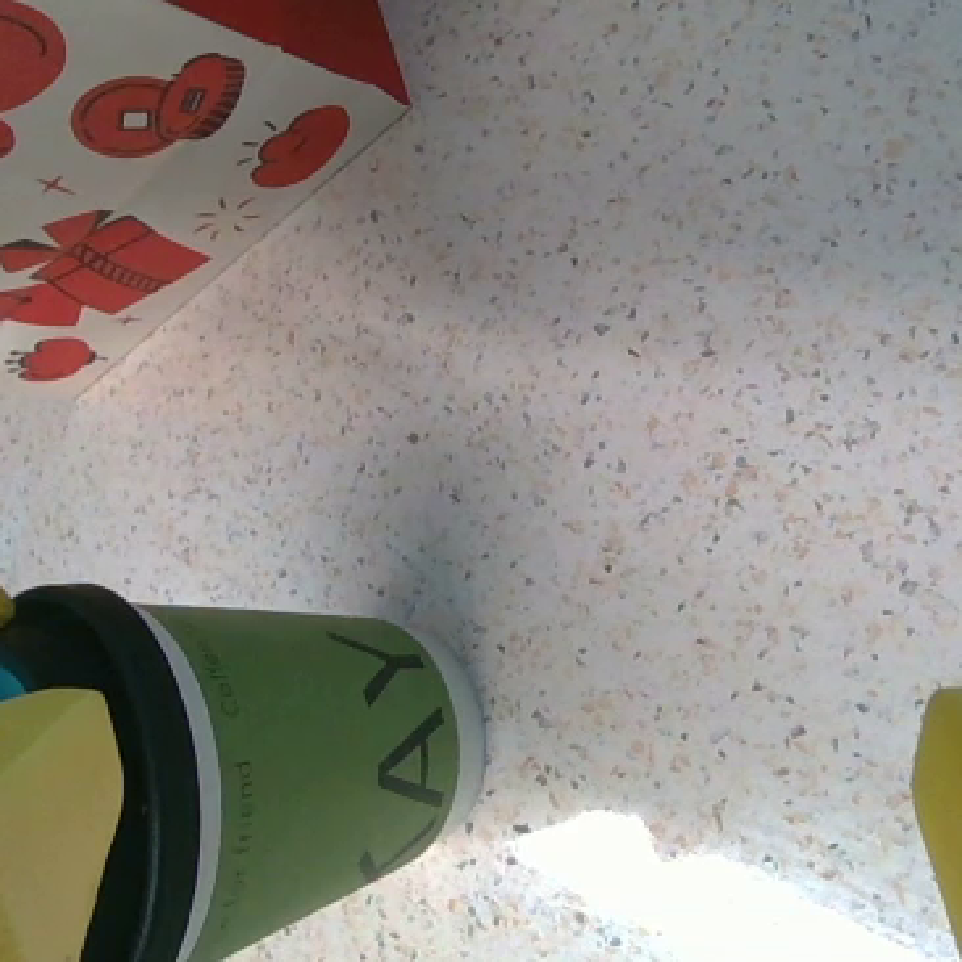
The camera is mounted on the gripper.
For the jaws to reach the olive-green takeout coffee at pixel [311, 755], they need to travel 41 mm to the left, 100 mm down and 90 mm forward.
